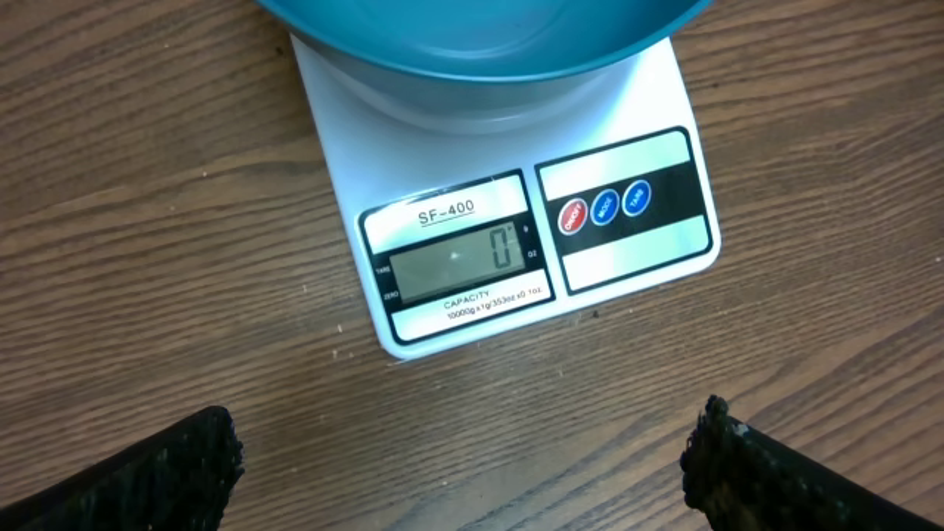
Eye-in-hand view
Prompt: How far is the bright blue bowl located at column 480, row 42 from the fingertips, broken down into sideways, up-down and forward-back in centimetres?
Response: right: 0.3, up: 6.9, forward: 14.2

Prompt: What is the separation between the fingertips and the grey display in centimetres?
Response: 10.6

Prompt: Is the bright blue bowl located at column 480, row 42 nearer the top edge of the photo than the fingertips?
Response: yes

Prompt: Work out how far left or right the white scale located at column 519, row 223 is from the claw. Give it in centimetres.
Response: right: 2.0

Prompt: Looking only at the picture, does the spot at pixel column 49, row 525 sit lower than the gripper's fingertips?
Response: yes

